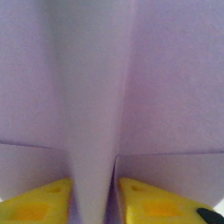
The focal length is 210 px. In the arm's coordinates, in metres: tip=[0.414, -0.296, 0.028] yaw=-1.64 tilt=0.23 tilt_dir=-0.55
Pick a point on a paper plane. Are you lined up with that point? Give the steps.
Paper plane: at (97, 90)
Spot straight below the gripper: (95, 188)
Offset right in the image ≈ 0.003 m
Offset up in the image ≈ 0.043 m
Image right, in the arm's axes = (cos(yaw), sin(yaw)) = (cos(-1.64), sin(-1.64)) = (-0.069, -0.998)
Image up, in the arm's axes = (-sin(yaw), cos(yaw)) = (0.998, -0.069)
Move = offset right × image right + offset up × image up = 0.003 × (-0.069, -0.998) + 0.043 × (0.998, -0.069) = (0.043, -0.006) m
New position = tip + move = (0.414, -0.296) + (0.043, -0.006) = (0.457, -0.302) m
Distance to move = √(0.043² + (-0.006)²) = 0.043 m
Lined up (within 0.02 m)? 0.043 ≥ 0.02, so no
